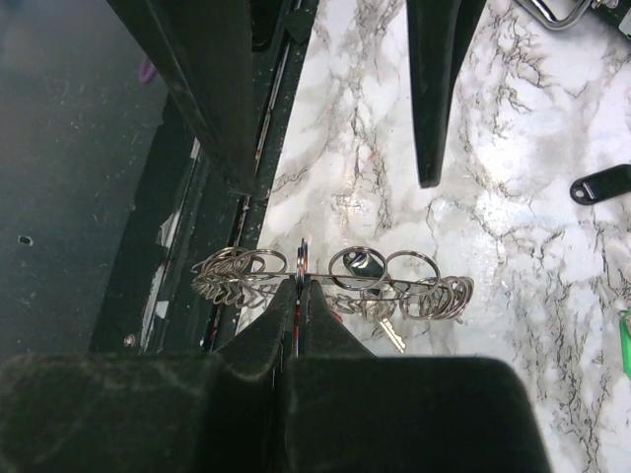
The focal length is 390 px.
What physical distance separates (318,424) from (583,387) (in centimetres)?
30.6

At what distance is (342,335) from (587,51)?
1.207 ft

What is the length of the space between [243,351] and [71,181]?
0.459 metres

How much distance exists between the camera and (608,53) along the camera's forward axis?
318mm

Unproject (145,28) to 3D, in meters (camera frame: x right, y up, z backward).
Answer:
(-0.039, 0.048, -0.086)

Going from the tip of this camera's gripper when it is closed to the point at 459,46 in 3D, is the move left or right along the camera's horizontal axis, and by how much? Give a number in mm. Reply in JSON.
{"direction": "right", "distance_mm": 44}

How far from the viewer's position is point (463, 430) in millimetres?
30

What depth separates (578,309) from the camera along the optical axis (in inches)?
10.82

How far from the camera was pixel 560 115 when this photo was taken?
1.033ft

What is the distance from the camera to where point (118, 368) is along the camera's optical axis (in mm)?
34

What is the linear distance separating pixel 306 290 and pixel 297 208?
229mm

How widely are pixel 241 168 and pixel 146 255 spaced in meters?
0.313

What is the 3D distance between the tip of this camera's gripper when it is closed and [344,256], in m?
0.181

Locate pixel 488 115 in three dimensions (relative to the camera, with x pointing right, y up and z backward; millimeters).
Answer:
(147, 106, -331)

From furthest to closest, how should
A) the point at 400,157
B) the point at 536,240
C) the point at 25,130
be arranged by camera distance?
the point at 25,130, the point at 400,157, the point at 536,240

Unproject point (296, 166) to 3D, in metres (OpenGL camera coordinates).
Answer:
(-0.021, 0.069, -0.370)

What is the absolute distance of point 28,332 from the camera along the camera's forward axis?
0.401 m

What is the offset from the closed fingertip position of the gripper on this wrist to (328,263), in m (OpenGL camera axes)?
(0.015, -0.002, -0.185)

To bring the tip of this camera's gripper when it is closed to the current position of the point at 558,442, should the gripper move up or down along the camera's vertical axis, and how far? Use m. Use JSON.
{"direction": "down", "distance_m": 0.118}

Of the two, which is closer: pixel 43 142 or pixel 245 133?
pixel 245 133

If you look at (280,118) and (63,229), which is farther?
(63,229)

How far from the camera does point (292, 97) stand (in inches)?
15.51

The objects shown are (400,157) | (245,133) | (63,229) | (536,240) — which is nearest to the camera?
(245,133)

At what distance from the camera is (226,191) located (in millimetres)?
382

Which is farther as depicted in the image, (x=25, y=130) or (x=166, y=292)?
(x=25, y=130)

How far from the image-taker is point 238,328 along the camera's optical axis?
339 mm

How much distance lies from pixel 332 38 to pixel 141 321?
341 millimetres
